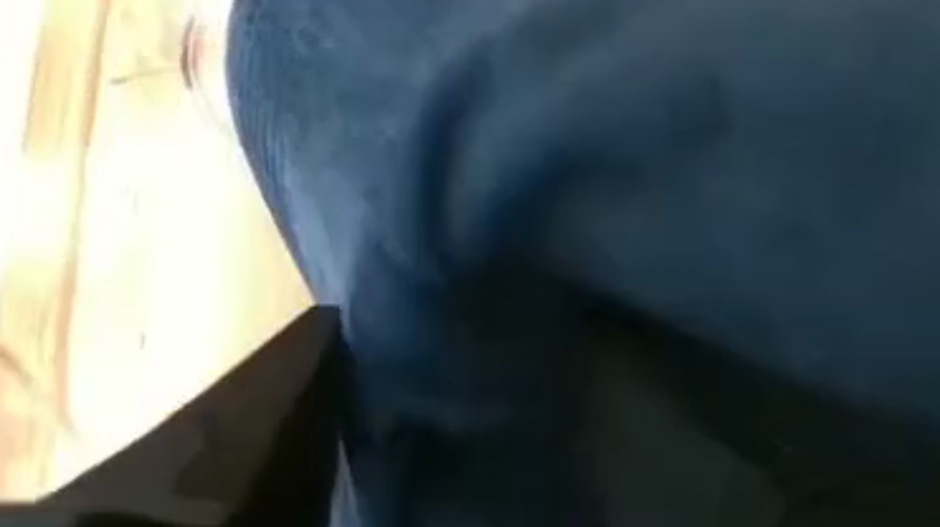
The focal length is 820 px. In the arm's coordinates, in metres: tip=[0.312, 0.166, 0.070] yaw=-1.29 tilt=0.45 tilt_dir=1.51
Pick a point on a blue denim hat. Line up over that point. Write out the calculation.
Blue denim hat: at (776, 168)
Where the gripper would land: (463, 348)
Offset right in the picture ≈ 0.036 m
Offset up in the picture ≈ 0.027 m
Picture right, in the arm's axes = (cos(yaw), sin(yaw)) = (cos(-1.29), sin(-1.29)) = (0.277, -0.961)
Picture up, in the arm's axes = (-sin(yaw), cos(yaw)) = (0.961, 0.277)
Move = offset right × picture right + offset up × picture up = 0.036 × (0.277, -0.961) + 0.027 × (0.961, 0.277) = (0.036, -0.027) m
Goal = tip + move = (0.312, 0.166) + (0.036, -0.027) = (0.348, 0.139) m
Distance to move = √(0.036² + (-0.027)²) = 0.045 m
Lined up to begin with (within 0.02 m)? 0.045 ≥ 0.02, so no
